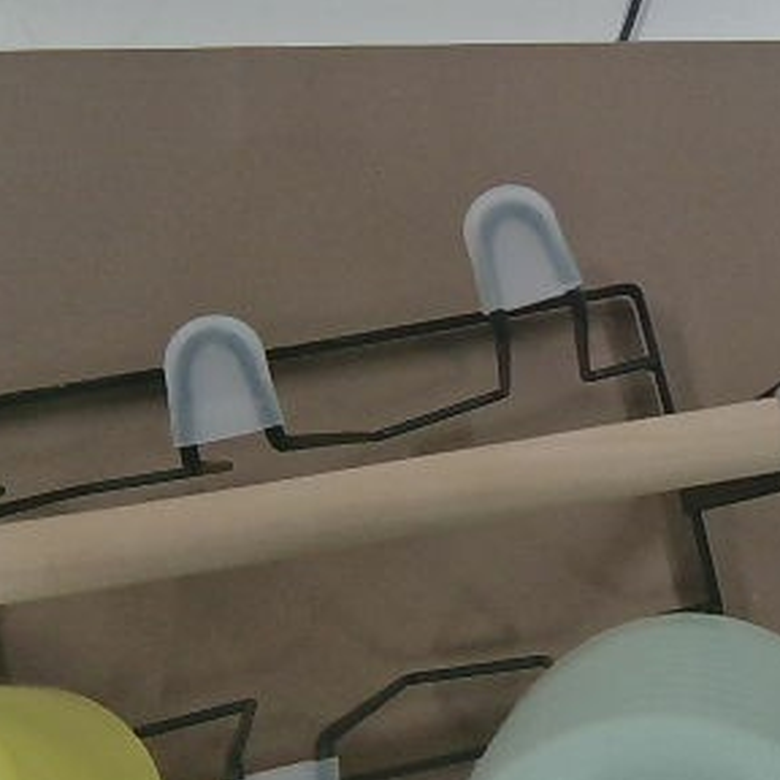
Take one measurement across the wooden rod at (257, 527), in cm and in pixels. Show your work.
Real size ≈ 1.3 cm
Edges: (250, 486), (263, 561)
Apparent size = √((263 - 250)² + (561 - 486)²) = 76 px
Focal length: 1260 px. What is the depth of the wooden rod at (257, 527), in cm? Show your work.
Depth = focal length · real size / apparent size = 1260 · 1.3 / 76 = 21.6 cm
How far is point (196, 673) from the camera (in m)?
0.38
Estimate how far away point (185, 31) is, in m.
0.54
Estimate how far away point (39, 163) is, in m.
0.41
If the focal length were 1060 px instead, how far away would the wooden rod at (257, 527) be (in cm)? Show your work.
Depth = focal length · real size / apparent size = 1060 · 1.3 / 76 = 18.1 cm
